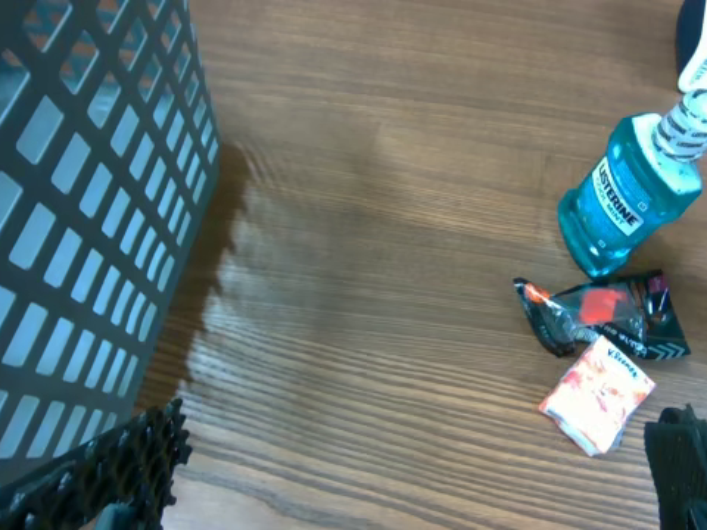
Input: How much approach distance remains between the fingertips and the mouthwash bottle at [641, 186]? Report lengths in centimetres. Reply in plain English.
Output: The forward offset of the mouthwash bottle at [641, 186] from the gripper's fingertips along the approach axis is 23.7 centimetres.
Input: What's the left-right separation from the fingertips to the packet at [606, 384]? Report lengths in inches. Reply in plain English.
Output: The sideways correction needed to align the end effector with the packet at [606, 384] is 5.5 inches right.
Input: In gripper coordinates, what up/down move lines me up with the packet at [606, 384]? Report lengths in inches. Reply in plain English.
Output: The TCP, moving up or down in the gripper's own frame to center on the packet at [606, 384], needs to go 6.2 inches down.
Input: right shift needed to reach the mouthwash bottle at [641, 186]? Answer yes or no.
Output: yes
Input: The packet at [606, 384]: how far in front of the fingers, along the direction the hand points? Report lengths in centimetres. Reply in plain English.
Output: Along where the gripper points, the separation between its tips and the packet at [606, 384] is 20.4 centimetres.
